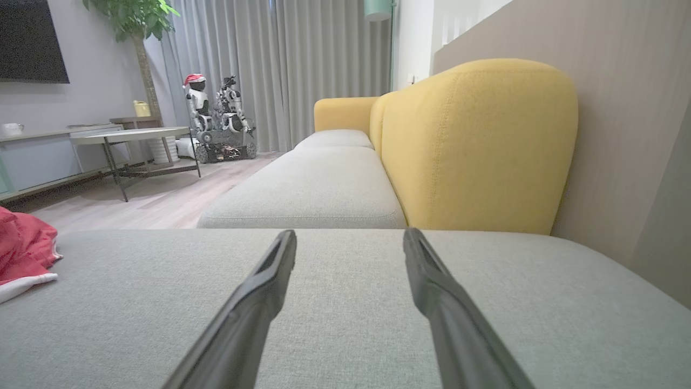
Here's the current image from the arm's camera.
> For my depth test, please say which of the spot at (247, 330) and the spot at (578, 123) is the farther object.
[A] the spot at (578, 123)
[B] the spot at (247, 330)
[A] the spot at (578, 123)
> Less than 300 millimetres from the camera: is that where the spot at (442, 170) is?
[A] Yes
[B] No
[B] No
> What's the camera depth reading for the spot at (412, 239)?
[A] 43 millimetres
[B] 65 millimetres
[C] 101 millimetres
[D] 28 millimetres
[C] 101 millimetres
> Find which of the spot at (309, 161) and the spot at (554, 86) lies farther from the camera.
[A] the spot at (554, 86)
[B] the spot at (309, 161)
[B] the spot at (309, 161)
